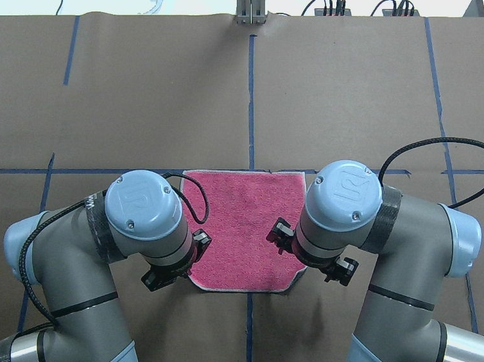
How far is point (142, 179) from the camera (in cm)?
48.9
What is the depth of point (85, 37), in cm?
100.5
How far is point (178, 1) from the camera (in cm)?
119.4
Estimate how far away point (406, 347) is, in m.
0.48
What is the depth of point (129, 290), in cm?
81.5
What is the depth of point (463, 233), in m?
0.48
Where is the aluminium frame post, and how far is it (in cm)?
(250, 9), 99.1 cm
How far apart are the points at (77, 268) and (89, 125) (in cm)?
53.2
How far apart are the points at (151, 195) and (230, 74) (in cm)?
58.2
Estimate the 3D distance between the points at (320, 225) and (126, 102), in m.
0.62
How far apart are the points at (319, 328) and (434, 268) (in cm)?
34.3
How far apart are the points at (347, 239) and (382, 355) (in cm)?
13.1
